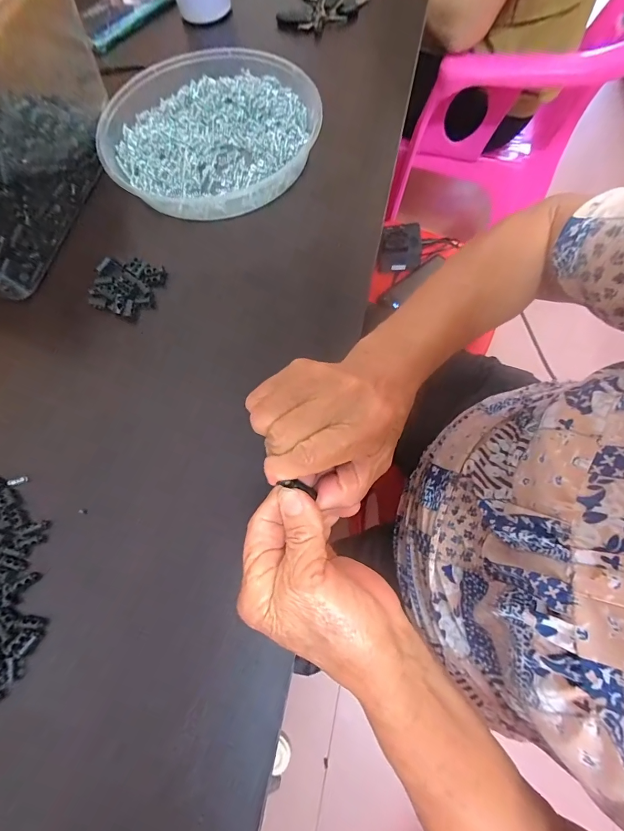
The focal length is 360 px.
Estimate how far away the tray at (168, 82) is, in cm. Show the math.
Opposite edges: (96, 130), (320, 130)
True size ≈ 24.6 cm
Apparent size = 320 - 96 = 224 px
Depth = focal length * true size / apparent size = 360 * 24.6 / 224 = 39.5 cm
